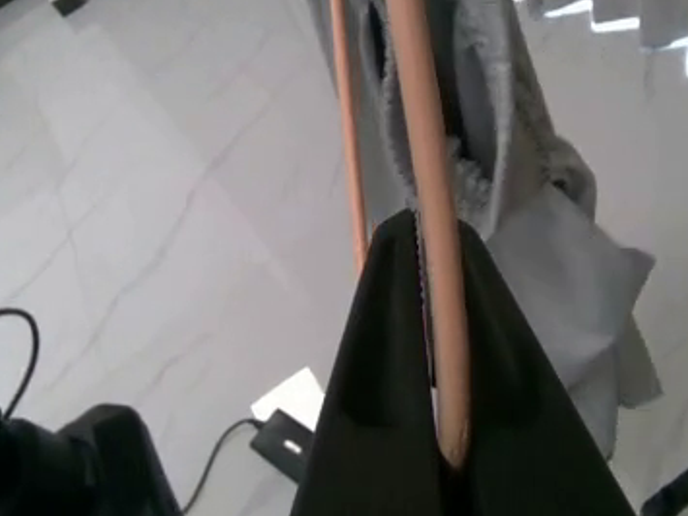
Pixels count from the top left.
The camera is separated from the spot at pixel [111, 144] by 2.349m.
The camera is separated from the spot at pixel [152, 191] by 2.076m.
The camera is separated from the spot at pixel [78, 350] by 1.747m.
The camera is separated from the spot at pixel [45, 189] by 2.336m.
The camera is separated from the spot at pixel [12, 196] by 2.398m.
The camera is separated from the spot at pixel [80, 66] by 2.870m.
